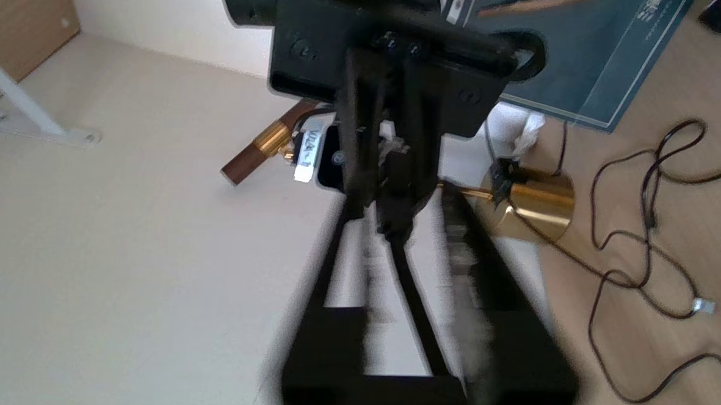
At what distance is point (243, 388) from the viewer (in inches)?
17.94

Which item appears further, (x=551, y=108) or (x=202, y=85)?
(x=202, y=85)

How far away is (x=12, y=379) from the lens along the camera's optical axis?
1.407 ft

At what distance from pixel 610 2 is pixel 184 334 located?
624 mm

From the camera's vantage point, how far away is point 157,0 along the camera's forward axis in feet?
2.36

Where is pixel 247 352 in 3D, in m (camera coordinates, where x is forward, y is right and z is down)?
(0.482, -0.137, 0.183)

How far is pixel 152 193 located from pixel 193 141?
12.2cm

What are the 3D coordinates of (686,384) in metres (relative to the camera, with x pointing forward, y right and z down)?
(0.359, 0.306, 0.171)

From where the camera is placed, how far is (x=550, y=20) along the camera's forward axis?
0.45 m

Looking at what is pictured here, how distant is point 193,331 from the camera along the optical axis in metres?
0.49

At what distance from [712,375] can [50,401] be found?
0.65 m

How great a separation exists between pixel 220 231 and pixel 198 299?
0.11m

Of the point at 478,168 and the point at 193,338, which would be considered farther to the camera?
the point at 478,168

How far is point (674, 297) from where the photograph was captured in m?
0.39

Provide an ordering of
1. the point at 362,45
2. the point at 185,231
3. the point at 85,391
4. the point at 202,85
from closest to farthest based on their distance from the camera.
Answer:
the point at 362,45 < the point at 85,391 < the point at 185,231 < the point at 202,85

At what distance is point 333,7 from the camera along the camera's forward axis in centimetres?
17.1

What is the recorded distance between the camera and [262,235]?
23.24 inches

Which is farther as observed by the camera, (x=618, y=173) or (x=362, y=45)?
(x=618, y=173)

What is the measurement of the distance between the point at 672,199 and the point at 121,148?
0.76m

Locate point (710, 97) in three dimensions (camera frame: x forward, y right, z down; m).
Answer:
(0.395, 0.359, -0.108)

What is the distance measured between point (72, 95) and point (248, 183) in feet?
1.17

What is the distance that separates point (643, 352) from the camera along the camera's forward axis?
0.41 meters

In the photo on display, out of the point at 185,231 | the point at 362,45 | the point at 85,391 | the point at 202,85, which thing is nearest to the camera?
the point at 362,45
